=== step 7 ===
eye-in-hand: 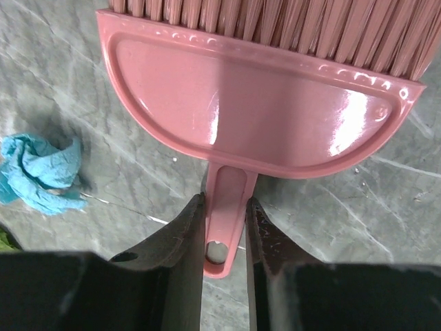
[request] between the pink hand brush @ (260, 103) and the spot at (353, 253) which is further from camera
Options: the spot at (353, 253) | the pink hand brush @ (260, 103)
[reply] the spot at (353, 253)
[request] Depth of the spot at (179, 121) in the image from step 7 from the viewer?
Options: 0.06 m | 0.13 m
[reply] 0.13 m
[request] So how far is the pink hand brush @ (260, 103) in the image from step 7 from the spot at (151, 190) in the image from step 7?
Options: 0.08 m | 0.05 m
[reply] 0.08 m
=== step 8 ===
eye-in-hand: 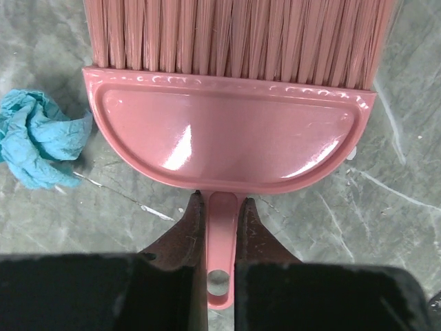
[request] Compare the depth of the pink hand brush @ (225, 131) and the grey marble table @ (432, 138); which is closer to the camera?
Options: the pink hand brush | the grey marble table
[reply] the pink hand brush
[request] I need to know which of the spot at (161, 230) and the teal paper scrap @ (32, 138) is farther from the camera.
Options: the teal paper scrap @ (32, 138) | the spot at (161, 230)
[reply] the spot at (161, 230)
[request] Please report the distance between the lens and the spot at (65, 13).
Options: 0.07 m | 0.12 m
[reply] 0.12 m
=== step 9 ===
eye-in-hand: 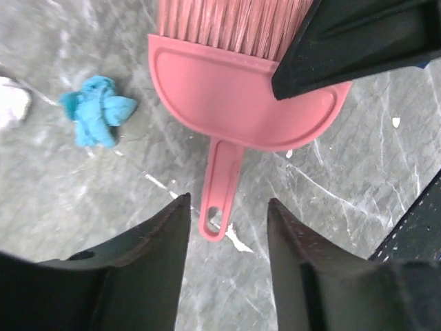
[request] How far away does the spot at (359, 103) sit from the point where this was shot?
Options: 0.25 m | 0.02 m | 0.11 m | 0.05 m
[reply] 0.25 m
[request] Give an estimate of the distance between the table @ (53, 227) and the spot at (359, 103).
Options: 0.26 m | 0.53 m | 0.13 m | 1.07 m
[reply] 0.26 m
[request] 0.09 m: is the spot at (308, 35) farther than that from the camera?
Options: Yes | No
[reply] Yes
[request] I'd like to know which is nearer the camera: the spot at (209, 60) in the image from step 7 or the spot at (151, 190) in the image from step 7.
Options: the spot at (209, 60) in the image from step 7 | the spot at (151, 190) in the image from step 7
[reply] the spot at (209, 60) in the image from step 7
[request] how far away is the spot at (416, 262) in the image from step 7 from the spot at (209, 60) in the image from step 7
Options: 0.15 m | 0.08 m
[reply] 0.15 m
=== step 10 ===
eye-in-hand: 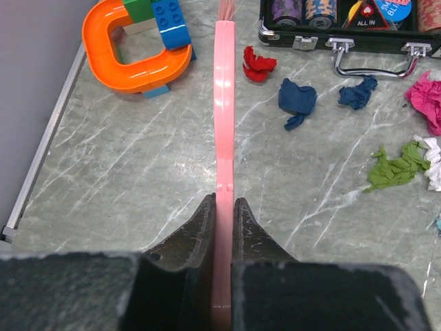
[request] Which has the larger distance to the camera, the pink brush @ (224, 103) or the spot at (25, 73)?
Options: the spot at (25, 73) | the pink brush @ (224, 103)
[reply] the spot at (25, 73)
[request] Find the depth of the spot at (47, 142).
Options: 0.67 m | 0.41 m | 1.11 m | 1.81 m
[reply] 0.41 m
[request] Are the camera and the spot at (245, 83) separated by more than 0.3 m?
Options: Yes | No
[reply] Yes
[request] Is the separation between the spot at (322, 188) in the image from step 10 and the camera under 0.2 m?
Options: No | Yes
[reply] No
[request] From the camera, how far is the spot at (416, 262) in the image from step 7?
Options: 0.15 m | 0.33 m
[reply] 0.15 m
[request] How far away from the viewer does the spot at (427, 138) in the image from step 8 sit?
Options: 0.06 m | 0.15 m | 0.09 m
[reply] 0.15 m
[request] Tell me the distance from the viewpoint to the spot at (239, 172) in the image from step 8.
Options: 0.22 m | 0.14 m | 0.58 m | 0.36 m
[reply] 0.14 m
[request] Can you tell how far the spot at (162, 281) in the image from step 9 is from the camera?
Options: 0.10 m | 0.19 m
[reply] 0.10 m
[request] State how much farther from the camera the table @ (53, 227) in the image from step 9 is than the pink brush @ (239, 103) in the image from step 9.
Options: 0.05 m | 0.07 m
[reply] 0.05 m
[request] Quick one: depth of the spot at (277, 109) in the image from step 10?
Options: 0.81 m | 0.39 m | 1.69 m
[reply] 0.39 m
